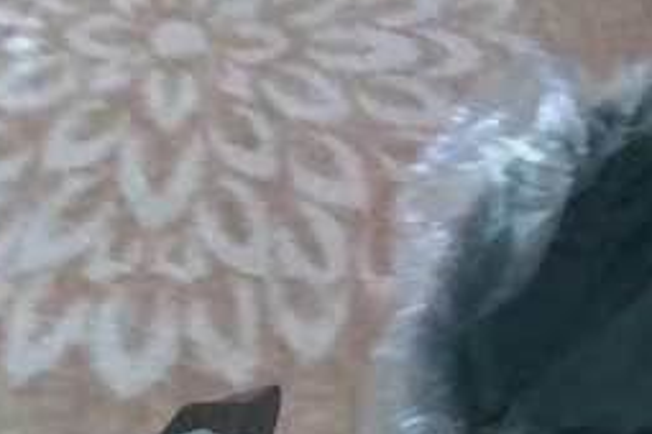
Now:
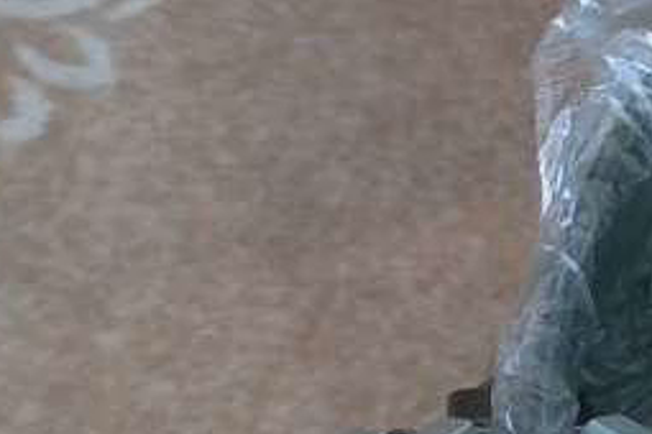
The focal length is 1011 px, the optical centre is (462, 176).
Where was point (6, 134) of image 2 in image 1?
[379, 289]
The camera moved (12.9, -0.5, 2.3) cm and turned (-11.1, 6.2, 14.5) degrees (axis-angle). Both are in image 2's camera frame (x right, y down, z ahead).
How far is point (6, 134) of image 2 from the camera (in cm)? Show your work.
In image 1: (379, 289)
Lens distortion: small
With the camera's turn undone = (379, 289) rotated by (11.1, -6.2, -14.5) degrees = (276, 126)
Shift in x = 276 - 6 = 270 px
Pixels from centre = 276 - 462 = -186 px
Depth = (focal length · move right - pixels from centre · move ahead) / shift = (1011 · 12.9 - (-186) · 2.3) / 270 = (13041.9 - (-427.8)) / 270 = 13469.7 / 270 = 49.9 cm
